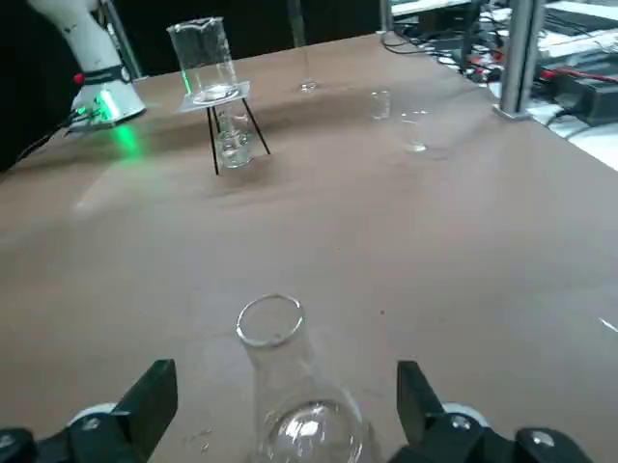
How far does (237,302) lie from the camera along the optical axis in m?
0.417

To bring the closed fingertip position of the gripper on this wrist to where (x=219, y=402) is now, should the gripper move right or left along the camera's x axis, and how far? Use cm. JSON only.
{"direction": "left", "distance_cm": 6.9}

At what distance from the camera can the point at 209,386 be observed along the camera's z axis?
13.19 inches

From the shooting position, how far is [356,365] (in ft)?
1.079

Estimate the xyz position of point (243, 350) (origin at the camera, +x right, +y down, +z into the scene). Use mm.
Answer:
(-64, 114, 362)

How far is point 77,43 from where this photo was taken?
101.7 centimetres

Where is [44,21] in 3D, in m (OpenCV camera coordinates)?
(-0.813, -0.649, 1.140)

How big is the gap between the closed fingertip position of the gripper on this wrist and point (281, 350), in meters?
0.208

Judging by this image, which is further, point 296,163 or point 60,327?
point 296,163

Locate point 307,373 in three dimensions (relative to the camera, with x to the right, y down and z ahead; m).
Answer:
(-0.002, 0.125, 0.330)

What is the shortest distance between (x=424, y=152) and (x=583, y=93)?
0.957 feet

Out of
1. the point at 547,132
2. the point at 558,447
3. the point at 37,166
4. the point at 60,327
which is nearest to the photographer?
the point at 558,447

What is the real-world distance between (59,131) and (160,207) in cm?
78.7

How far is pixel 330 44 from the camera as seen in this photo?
162.8 cm

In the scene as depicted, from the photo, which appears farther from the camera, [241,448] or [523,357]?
[523,357]

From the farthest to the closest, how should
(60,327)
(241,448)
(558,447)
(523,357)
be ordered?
(60,327) > (523,357) > (241,448) > (558,447)

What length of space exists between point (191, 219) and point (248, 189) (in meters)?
0.110

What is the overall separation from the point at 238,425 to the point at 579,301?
325mm

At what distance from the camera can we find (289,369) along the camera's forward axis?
0.335 meters

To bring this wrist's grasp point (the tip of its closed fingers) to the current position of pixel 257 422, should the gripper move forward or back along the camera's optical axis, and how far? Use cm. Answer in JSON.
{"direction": "forward", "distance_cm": 14.5}

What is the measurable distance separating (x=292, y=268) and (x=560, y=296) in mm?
278

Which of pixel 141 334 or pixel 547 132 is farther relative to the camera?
pixel 547 132

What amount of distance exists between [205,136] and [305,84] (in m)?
0.401

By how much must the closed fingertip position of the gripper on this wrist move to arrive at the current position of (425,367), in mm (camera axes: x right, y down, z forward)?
(106, 60, 160)

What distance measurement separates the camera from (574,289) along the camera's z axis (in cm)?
35.6

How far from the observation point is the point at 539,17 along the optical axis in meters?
0.603

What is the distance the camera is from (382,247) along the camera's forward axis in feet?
1.492
